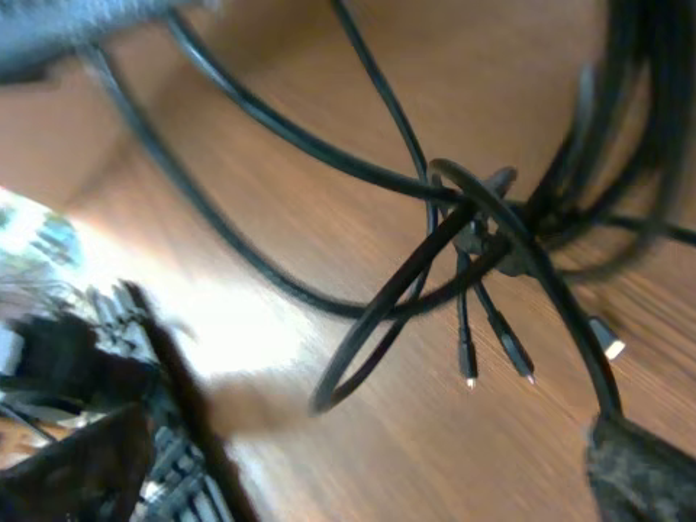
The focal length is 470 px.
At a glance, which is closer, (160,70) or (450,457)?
(450,457)

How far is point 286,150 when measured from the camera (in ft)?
1.98

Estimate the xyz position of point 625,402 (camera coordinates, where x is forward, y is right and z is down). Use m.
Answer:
(0.293, 0.179, 0.091)

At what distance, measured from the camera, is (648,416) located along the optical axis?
28.3 centimetres

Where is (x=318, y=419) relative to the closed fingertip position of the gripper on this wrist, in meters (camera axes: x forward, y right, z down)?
(0.324, -0.031, 0.106)

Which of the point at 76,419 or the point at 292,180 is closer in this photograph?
the point at 76,419

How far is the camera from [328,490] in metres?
0.39

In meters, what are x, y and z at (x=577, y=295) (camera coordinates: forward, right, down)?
(0.335, 0.168, 0.025)

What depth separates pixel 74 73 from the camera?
0.81m

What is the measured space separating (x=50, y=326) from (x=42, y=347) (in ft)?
0.07

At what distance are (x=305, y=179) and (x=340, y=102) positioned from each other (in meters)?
0.11

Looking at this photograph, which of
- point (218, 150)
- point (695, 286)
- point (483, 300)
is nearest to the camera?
point (695, 286)

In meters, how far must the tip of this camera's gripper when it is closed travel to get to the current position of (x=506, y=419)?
0.27

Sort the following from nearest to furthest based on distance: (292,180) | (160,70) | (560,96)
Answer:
(560,96)
(292,180)
(160,70)

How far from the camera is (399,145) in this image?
495 millimetres

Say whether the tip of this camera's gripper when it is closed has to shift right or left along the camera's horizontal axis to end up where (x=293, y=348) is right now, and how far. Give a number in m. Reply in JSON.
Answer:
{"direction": "left", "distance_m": 0.058}

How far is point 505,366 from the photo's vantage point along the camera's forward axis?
345mm

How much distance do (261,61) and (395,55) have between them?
0.862ft

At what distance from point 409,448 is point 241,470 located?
17.6 cm

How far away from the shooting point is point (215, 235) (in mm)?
613

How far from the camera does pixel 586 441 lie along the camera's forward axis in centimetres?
29.7

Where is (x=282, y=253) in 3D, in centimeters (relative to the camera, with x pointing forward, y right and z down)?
(52.9, -7.3, -0.9)

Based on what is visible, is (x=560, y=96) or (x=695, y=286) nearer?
(x=695, y=286)

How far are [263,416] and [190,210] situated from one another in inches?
13.26

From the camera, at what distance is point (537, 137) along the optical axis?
1.332ft

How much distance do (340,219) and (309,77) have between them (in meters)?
0.25

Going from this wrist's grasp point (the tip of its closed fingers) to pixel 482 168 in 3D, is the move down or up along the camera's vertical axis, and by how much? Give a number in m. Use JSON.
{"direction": "up", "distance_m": 0.119}
